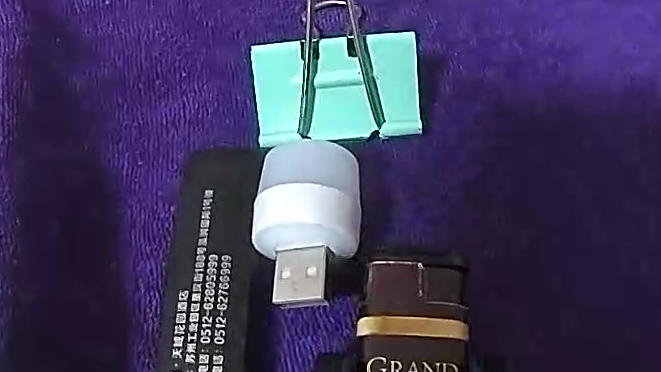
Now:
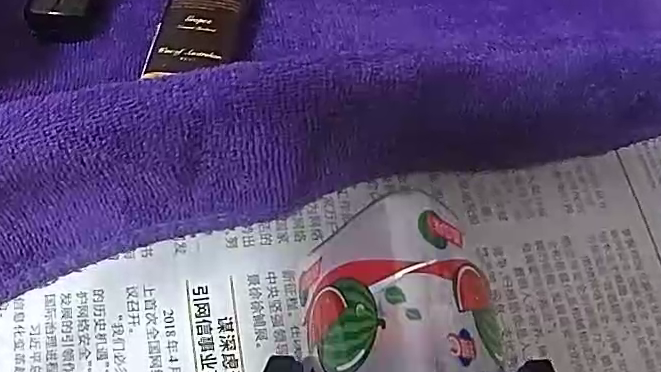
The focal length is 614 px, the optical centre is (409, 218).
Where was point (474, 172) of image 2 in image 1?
out of view
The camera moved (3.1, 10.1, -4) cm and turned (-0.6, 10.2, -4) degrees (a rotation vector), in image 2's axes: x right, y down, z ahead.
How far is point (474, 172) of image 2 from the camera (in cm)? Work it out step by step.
Match in image 1: out of view, so can't triangulate
Depth by eye ≈ 16.0 cm
